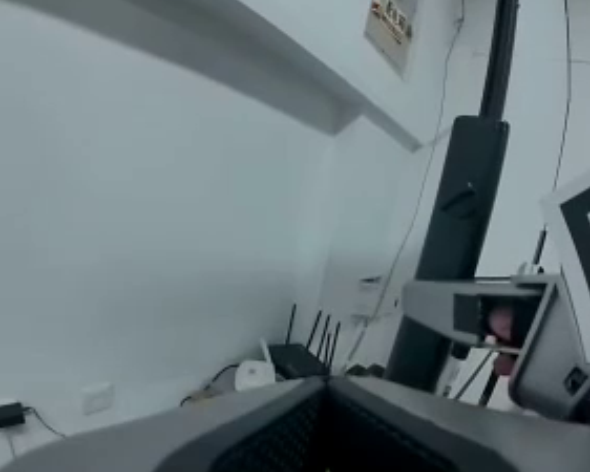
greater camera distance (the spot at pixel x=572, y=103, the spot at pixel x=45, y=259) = The spot at pixel x=572, y=103
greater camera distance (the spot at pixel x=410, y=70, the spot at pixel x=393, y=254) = The spot at pixel x=393, y=254
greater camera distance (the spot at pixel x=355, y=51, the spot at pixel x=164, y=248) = The spot at pixel x=355, y=51
